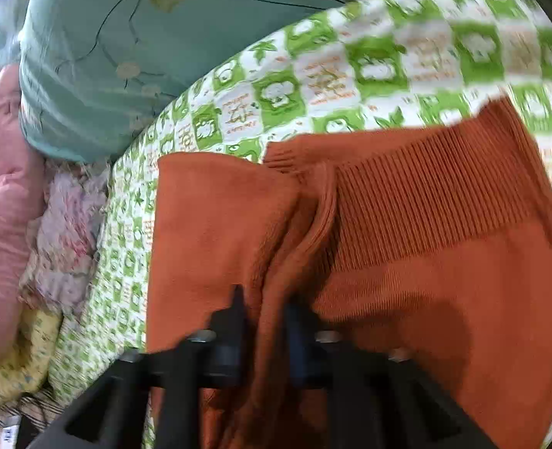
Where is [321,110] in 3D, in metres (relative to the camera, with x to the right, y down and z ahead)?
(0.034, -0.084, 0.160)

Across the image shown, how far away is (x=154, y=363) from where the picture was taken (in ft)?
0.21

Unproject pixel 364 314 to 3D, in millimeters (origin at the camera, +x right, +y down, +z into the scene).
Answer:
(46, 46, 110)

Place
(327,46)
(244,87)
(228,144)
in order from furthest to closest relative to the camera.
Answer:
(228,144) > (244,87) > (327,46)

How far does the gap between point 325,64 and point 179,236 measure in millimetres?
168

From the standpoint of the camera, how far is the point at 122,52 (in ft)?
0.56

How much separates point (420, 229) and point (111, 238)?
47.8 cm

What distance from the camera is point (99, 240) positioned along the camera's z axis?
0.43m

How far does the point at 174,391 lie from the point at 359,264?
0.10 meters

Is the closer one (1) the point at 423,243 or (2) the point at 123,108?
(1) the point at 423,243

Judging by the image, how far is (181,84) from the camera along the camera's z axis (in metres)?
0.23

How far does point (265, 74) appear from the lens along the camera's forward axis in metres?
0.16

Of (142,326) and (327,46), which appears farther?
(142,326)

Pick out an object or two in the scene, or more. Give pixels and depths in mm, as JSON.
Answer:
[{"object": "green-checked bedsheet", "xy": [284, 92], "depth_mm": 168}, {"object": "teal quilt", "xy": [111, 73], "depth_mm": 194}]

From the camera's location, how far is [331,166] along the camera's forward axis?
0.12 meters

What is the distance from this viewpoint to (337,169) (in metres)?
0.12

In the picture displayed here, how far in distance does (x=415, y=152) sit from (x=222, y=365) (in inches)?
5.04

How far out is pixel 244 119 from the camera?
191 millimetres
